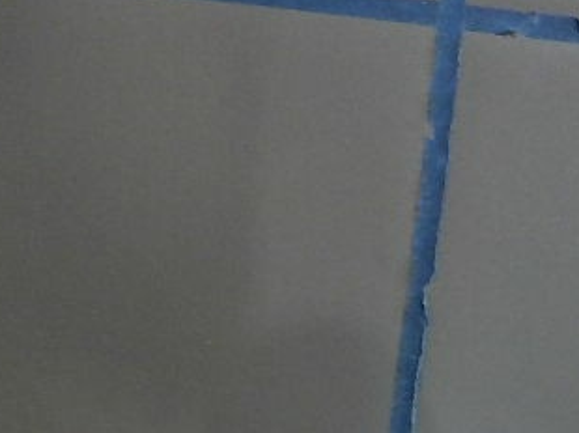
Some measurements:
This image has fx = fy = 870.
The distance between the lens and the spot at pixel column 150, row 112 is 12.7 inches.
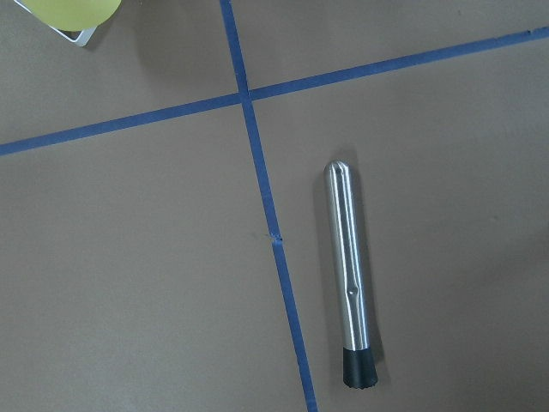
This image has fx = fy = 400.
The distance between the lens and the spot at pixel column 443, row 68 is 14.4 inches.
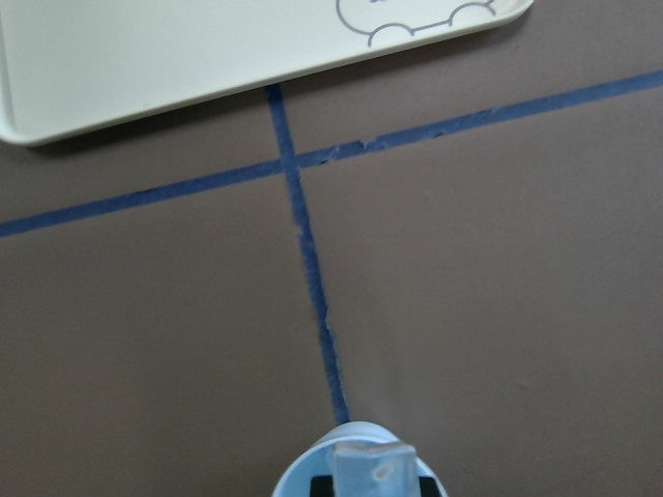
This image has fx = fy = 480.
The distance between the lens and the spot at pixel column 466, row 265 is 11.5 inches.
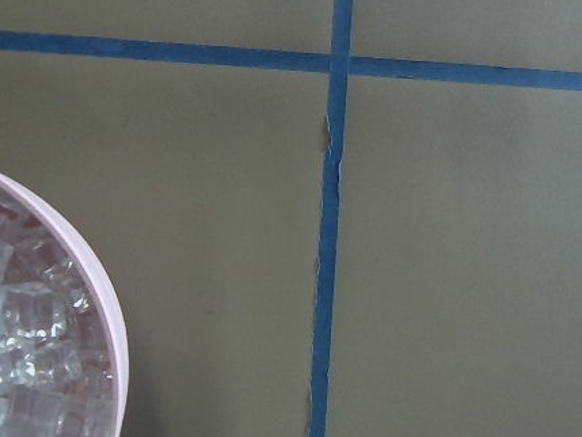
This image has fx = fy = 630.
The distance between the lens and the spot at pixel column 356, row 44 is 13.3 inches.
